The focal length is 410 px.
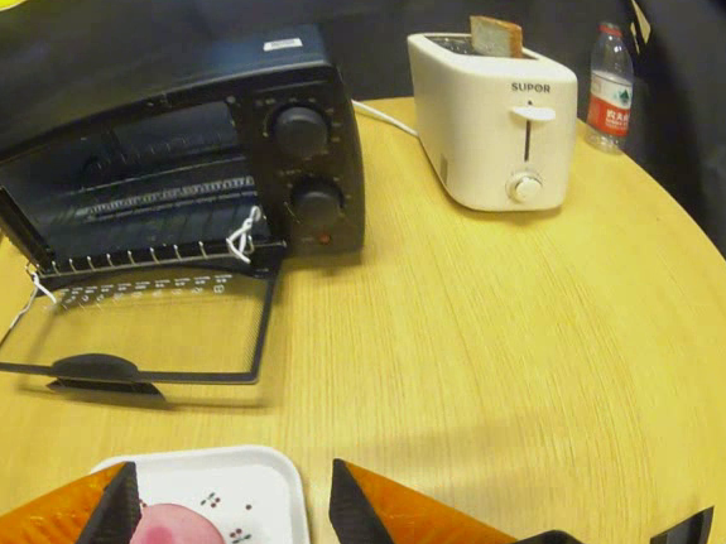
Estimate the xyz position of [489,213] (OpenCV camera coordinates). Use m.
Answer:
(0.126, -0.065, 0.390)

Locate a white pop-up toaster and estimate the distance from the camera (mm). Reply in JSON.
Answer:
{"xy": [495, 131], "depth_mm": 322}

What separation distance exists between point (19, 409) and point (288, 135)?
1.132ft

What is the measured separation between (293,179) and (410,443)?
0.217 metres

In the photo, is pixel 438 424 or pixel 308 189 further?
pixel 308 189

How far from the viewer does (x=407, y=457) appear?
222 mm

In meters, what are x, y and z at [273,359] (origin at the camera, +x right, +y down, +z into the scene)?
(-0.062, 0.071, 0.282)

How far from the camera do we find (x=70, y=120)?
0.748 feet

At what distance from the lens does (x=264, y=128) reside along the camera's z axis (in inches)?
9.94

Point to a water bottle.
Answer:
(609,86)

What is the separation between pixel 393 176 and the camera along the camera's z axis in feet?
1.462

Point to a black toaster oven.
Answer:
(208,163)

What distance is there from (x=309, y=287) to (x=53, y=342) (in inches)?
9.82

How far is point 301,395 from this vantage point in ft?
0.849

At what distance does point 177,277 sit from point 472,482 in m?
0.303

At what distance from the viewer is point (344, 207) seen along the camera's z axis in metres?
0.310

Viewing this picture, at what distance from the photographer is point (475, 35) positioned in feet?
1.235

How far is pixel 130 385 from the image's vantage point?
253mm

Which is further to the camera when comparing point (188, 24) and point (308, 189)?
point (188, 24)
